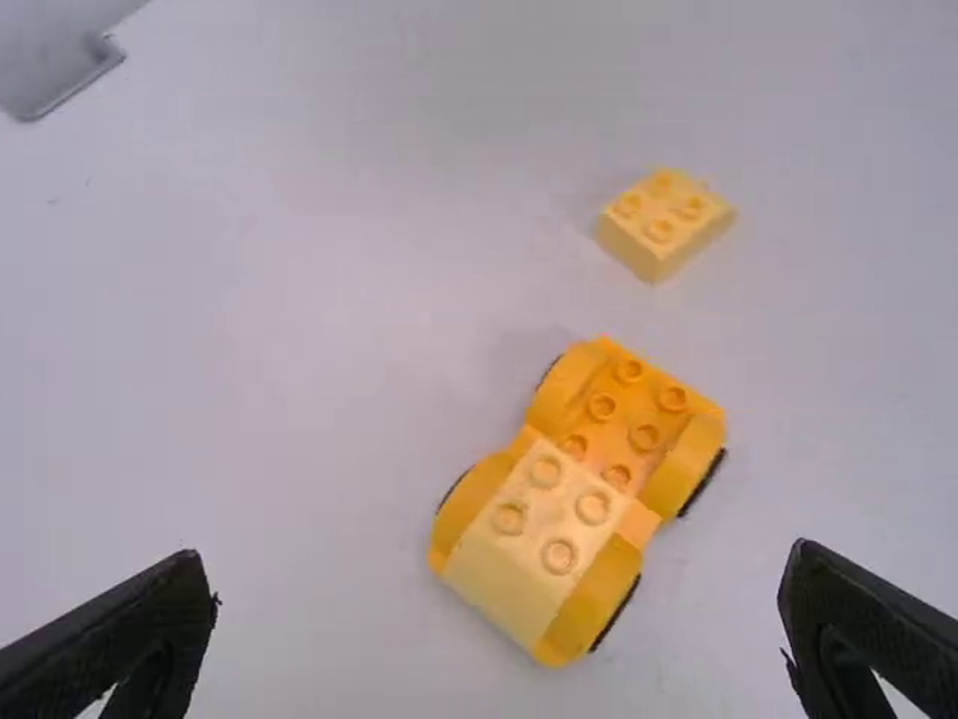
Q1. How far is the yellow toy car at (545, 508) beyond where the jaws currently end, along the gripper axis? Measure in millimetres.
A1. Around 56 millimetres to go.

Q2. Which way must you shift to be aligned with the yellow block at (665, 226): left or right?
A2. Right, no doubt.

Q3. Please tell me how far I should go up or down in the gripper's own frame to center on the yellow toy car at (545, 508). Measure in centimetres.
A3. It's 3.2 centimetres down.

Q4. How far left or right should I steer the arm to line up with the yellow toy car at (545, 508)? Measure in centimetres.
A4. Something like 1.4 centimetres to the right.

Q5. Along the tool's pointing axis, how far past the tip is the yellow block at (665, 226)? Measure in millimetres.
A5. 150 millimetres from the fingertips.

